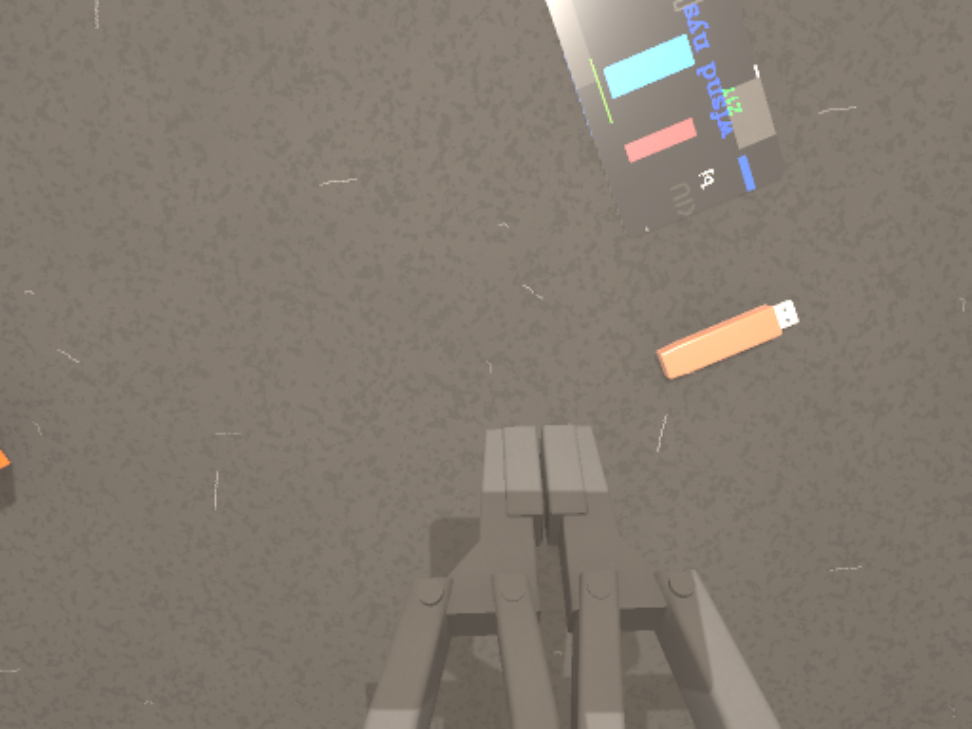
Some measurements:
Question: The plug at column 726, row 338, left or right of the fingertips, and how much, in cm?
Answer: 6.8 to the right

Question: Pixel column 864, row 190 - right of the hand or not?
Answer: yep

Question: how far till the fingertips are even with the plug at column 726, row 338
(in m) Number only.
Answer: 0.054

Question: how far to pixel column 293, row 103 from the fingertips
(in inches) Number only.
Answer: 5.2

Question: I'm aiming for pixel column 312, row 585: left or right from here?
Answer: left

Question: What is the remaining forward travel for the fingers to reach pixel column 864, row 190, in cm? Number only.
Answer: 8.6

